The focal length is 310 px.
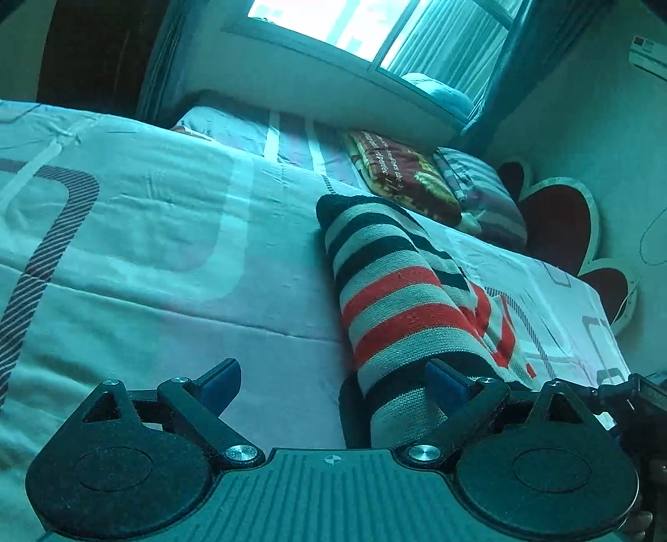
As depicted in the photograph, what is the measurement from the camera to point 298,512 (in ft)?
0.15

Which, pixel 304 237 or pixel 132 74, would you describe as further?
pixel 132 74

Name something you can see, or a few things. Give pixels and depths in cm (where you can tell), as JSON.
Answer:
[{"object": "striped garment", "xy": [399, 292], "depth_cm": 21.3}, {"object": "folded blanket", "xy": [399, 175], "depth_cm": 123.6}, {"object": "window", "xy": [354, 25]}, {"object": "patterned bedsheet", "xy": [146, 217], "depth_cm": 22.1}]

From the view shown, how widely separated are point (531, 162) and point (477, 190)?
2.741 feet

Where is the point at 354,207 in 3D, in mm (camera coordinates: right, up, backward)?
(20, 79, -291)

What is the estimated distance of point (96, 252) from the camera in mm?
176

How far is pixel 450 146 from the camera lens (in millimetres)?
1856

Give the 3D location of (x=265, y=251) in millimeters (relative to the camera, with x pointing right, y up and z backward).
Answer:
(-58, 33, -263)

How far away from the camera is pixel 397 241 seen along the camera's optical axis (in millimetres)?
249

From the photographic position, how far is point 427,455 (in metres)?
0.06

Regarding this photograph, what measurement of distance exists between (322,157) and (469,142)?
3.811ft

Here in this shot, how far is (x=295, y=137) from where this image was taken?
4.413 feet

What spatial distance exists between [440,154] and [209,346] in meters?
1.88

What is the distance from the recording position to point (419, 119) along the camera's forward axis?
5.713 feet

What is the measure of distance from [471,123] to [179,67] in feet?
5.92

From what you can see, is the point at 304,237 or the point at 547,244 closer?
the point at 304,237

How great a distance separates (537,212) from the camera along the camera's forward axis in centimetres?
162.4

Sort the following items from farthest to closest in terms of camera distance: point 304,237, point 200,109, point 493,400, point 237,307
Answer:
1. point 200,109
2. point 304,237
3. point 237,307
4. point 493,400
